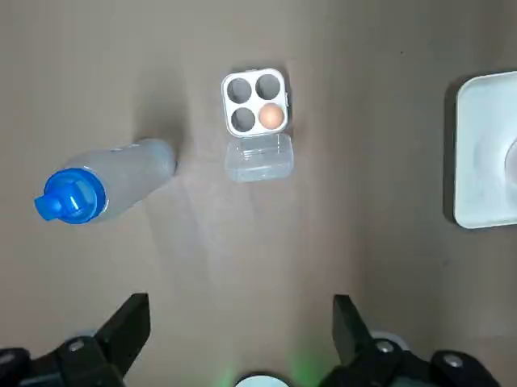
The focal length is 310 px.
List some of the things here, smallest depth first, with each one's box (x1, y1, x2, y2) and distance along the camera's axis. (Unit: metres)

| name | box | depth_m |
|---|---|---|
| blue-capped plastic bottle | [35, 139, 175, 224] | 0.336 |
| brown egg | [258, 103, 284, 130] | 0.492 |
| egg carton | [221, 69, 289, 138] | 0.520 |
| white tray | [454, 72, 517, 229] | 0.529 |

